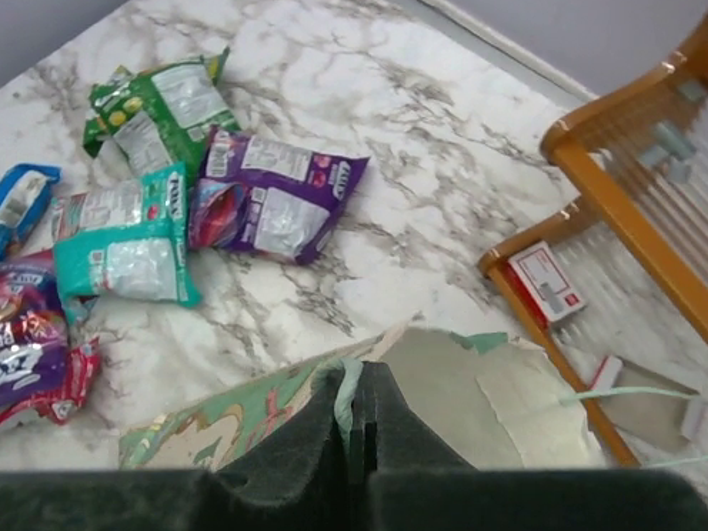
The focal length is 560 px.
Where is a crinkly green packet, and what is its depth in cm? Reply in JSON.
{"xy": [159, 112], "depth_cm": 53.0}
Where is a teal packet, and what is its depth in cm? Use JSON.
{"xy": [117, 234], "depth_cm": 50.7}
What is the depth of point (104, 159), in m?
0.61
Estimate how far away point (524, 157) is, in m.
0.56
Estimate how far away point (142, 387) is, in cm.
49.9
